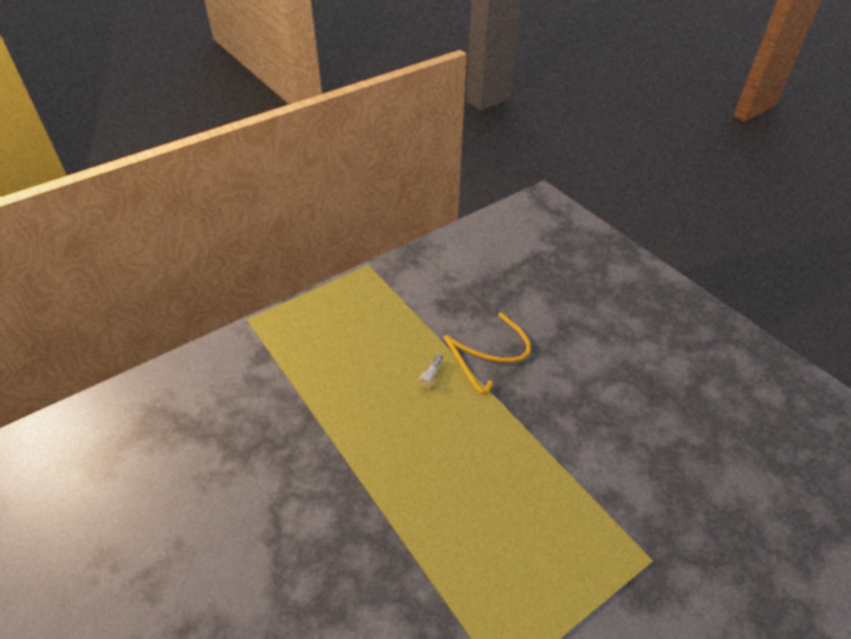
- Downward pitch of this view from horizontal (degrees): 47
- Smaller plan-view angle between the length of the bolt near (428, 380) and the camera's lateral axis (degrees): 67
